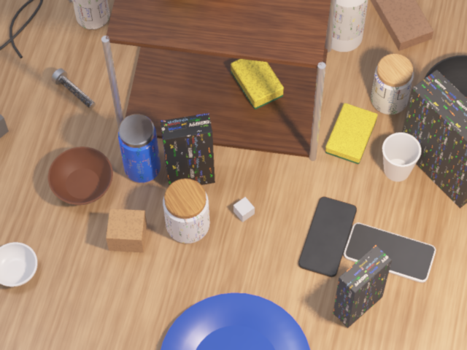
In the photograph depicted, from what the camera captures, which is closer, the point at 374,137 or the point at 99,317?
the point at 99,317

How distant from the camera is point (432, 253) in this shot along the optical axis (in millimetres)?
2243

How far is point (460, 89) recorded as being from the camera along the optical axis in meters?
2.401

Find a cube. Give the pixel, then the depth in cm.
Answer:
(244, 209), 226.5 cm

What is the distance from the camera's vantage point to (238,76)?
237.8 cm

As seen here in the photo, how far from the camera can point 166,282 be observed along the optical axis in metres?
2.232

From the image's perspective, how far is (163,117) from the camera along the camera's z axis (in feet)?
7.784

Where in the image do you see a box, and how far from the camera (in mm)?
(126, 230), 2218 mm

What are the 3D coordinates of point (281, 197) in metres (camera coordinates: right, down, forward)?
(0.087, 0.040, 2.306)

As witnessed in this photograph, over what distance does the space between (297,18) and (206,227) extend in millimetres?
411

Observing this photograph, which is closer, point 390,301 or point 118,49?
point 390,301

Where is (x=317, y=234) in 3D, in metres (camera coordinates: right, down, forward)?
(0.149, 0.106, 2.262)

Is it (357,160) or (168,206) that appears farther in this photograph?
(357,160)

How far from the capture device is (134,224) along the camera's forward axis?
7.294ft

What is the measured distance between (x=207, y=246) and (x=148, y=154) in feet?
0.643

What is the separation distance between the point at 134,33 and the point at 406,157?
569mm

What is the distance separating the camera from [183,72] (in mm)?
2417

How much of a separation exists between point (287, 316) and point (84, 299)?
356 mm

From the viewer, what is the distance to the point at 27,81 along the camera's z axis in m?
2.424
